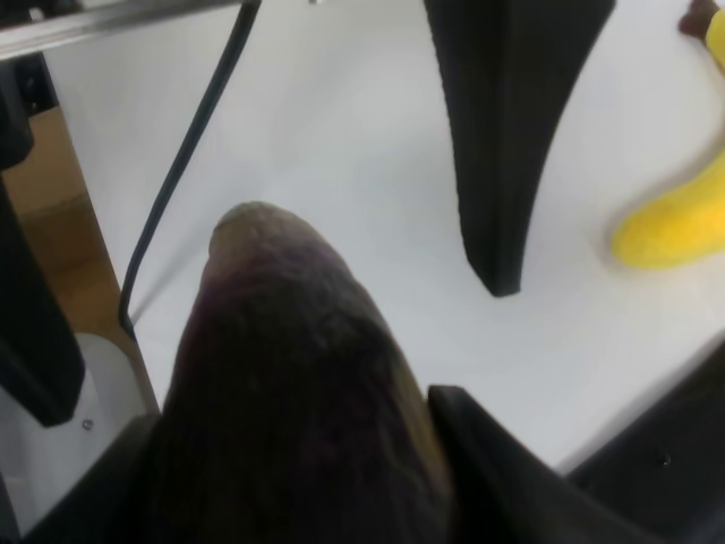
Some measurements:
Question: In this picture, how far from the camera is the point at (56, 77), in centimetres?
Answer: 46 centimetres

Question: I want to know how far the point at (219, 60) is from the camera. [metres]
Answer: 0.44 metres

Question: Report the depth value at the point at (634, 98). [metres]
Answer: 0.39 metres

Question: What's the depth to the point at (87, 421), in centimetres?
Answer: 60 centimetres

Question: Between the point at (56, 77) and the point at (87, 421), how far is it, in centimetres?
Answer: 29 centimetres

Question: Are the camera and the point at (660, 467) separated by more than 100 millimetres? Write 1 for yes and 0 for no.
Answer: 1

